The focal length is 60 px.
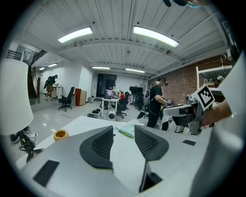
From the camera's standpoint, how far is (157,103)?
1.065 meters

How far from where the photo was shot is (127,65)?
3442 millimetres

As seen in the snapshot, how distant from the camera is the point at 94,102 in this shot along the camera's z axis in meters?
4.196

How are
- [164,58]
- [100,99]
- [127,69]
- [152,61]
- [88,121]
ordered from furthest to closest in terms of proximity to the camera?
[100,99]
[127,69]
[152,61]
[164,58]
[88,121]

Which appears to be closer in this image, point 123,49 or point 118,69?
point 123,49

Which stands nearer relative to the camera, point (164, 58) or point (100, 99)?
point (164, 58)

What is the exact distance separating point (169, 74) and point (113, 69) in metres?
3.656

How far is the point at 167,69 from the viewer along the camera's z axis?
8.727 ft

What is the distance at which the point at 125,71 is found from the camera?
4039 mm

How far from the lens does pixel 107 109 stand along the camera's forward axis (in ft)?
10.285

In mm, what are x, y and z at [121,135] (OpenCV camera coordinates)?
(-11, 278, 392)

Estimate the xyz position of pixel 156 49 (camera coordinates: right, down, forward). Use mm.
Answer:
(1158, -1713, 1502)

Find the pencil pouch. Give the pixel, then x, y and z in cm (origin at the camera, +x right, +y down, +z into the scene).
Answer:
(127, 130), at (3.7, 25.5, 42.1)

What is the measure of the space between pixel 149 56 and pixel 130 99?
2548mm

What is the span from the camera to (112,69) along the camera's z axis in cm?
404.0

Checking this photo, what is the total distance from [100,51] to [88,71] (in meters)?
1.874

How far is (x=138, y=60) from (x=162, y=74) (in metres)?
1.667

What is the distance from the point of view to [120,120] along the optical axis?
2116 millimetres
